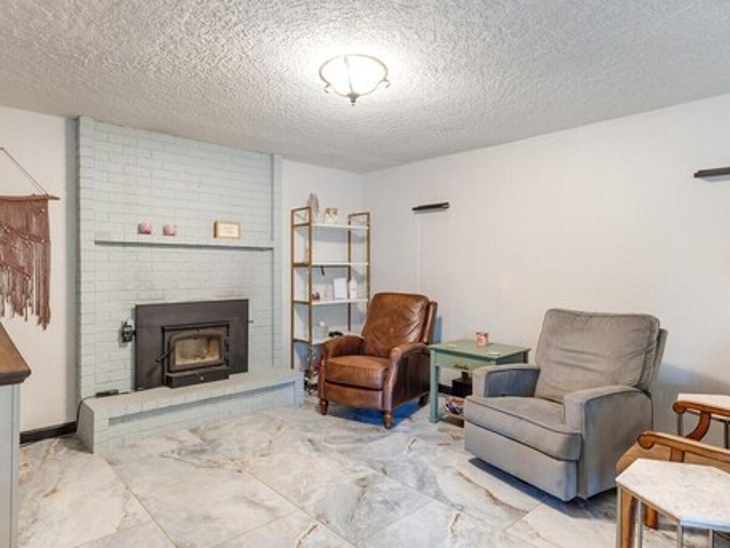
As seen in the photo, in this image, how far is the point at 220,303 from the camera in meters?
4.04

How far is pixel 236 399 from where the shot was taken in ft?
12.5

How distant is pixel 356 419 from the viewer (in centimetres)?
379

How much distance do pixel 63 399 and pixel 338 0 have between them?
11.1ft

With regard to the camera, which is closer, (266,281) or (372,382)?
(372,382)

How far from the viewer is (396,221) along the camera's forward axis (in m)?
4.96

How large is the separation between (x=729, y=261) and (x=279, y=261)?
3550 millimetres

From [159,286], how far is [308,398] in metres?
1.75

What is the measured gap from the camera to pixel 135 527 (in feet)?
7.10

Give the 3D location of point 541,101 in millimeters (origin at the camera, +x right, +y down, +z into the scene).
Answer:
(1171, -1143, 3002)

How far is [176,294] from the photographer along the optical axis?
3850 mm

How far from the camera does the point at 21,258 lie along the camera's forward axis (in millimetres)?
3137

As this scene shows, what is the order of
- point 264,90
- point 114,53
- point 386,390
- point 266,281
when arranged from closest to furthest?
point 114,53 < point 264,90 < point 386,390 < point 266,281

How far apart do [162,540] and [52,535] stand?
20.9 inches

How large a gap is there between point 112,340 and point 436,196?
10.5ft

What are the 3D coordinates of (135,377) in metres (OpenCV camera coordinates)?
(-1.85, 0.83, 3.58)

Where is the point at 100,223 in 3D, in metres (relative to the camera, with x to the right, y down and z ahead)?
(-2.04, -0.39, 3.40)

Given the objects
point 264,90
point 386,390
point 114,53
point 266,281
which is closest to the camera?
point 114,53

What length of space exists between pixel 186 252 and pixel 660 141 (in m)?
3.77

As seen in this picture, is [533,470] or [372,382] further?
[372,382]

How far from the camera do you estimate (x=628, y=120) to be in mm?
3299

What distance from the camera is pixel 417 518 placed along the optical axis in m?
2.30

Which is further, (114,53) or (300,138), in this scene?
(300,138)
